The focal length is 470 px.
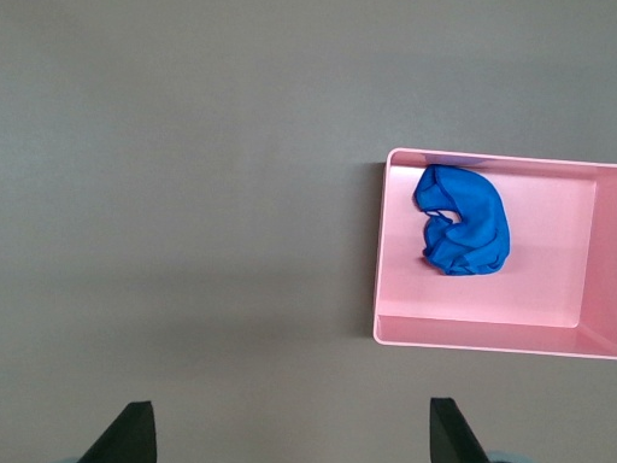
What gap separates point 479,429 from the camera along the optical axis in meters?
0.693

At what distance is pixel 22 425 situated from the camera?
0.726 m

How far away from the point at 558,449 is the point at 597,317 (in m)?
0.223

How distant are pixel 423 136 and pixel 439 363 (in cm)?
33.4

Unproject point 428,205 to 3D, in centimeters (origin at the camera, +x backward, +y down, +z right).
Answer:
(-64.8, -3.6, 16.8)

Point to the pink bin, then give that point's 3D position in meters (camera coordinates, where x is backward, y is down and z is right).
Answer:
(610, 262), at (-0.610, 0.041, 0.406)

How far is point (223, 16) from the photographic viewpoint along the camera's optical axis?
65.6 cm

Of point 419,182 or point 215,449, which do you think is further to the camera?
point 215,449

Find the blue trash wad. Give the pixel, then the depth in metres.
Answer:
(463, 226), 0.637 metres

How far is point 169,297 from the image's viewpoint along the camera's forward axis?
2.284 ft

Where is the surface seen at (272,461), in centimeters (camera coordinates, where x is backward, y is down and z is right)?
(-71.3, 35.4, -5.5)

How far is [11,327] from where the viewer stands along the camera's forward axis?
28.03 inches

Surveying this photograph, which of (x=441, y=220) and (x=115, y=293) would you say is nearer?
(x=441, y=220)

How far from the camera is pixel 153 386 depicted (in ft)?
2.330

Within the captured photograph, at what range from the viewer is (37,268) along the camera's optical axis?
70.1 centimetres

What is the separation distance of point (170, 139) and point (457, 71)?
0.417 meters

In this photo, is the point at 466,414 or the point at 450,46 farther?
the point at 466,414

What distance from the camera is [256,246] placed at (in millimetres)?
683

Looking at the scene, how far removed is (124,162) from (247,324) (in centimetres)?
29.6
